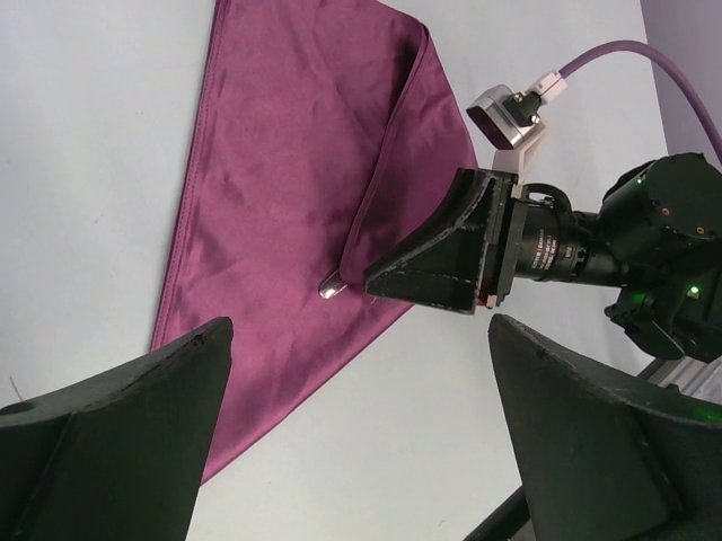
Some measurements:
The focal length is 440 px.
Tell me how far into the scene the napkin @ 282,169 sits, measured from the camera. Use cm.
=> Looks like 34.6 centimetres.
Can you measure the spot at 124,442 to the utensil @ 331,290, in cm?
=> Estimated: 28.2 centimetres.
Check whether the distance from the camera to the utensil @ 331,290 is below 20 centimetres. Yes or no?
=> no
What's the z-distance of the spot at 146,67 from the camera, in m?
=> Roughly 0.297 metres.
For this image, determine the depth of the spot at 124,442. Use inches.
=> Its depth is about 3.3 inches.
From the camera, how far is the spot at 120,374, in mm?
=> Somewhere near 94 millimetres.
